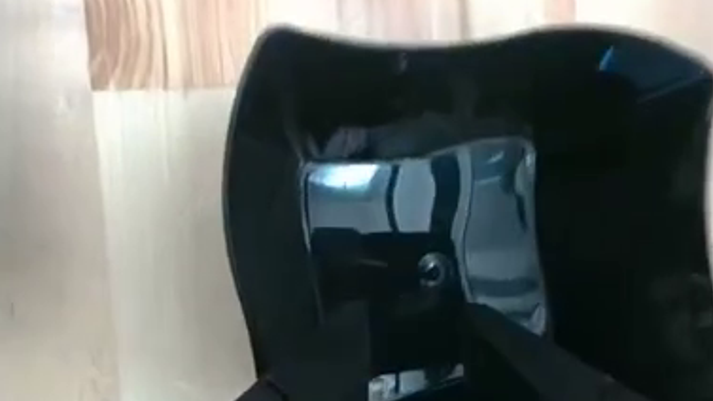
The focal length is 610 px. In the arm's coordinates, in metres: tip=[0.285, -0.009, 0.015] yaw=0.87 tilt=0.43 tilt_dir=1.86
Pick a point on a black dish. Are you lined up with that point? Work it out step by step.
Black dish: pixel (471, 258)
Spot straight below the gripper: (397, 316)
Gap right in the picture ≈ 0.017 m
Gap up in the picture ≈ 0.011 m
Picture right, in the arm's axes = (cos(yaw), sin(yaw)) = (cos(0.87), sin(0.87)) = (0.645, 0.764)
Picture up, in the arm's axes = (-sin(yaw), cos(yaw)) = (-0.764, 0.645)
Move = gap right × picture right + gap up × picture up = 0.017 × (0.645, 0.764) + 0.011 × (-0.764, 0.645) = (0.003, 0.020) m
New position = tip + move = (0.285, -0.009) + (0.003, 0.020) = (0.288, 0.011) m
Length of the move = √(0.003² + 0.020²) = 0.02022 m
Lined up (within 0.02 m)? 0.02022 ≥ 0.02, so no
